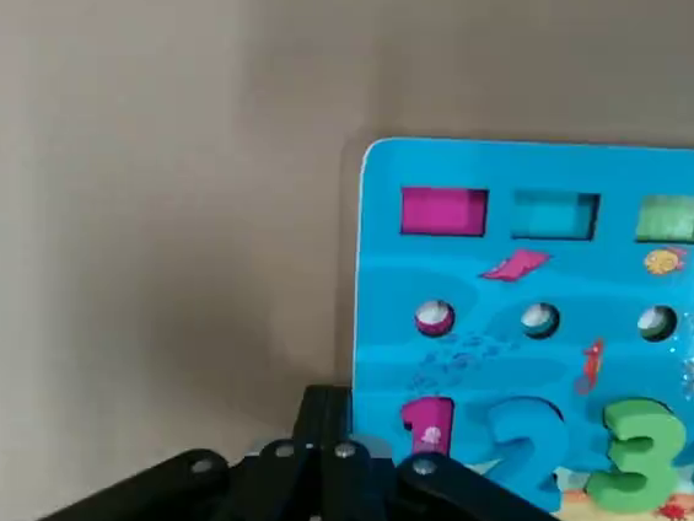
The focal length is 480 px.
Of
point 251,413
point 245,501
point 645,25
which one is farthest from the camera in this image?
point 251,413

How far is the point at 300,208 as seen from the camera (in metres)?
0.143

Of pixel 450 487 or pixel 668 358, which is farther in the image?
pixel 668 358

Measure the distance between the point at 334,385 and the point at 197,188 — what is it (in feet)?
0.247

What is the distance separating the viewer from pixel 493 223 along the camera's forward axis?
5.24 inches

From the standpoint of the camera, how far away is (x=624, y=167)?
5.11 inches

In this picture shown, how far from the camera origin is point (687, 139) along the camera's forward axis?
13.8cm

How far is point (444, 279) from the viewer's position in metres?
0.137

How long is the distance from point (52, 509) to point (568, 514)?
179mm

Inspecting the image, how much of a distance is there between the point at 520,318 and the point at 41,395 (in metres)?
0.155

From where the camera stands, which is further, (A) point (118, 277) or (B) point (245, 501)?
(A) point (118, 277)

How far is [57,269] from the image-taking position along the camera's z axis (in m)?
0.147

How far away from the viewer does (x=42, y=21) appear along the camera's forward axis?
128mm

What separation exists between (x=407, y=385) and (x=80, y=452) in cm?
11.4

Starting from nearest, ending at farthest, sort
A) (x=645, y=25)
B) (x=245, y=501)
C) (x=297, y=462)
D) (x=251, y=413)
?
(x=245, y=501) < (x=297, y=462) < (x=645, y=25) < (x=251, y=413)

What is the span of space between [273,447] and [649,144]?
0.135 metres

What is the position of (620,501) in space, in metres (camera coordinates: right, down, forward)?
(0.090, 0.079, 0.153)

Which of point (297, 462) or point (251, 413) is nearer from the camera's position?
point (297, 462)

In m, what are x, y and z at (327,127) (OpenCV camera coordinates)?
(-0.006, -0.038, 0.137)

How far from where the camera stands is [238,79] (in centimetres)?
13.3

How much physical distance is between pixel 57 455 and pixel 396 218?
140mm

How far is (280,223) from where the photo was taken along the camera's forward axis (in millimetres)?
144

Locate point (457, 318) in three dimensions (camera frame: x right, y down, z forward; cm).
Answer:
(3.3, 1.7, 14.0)
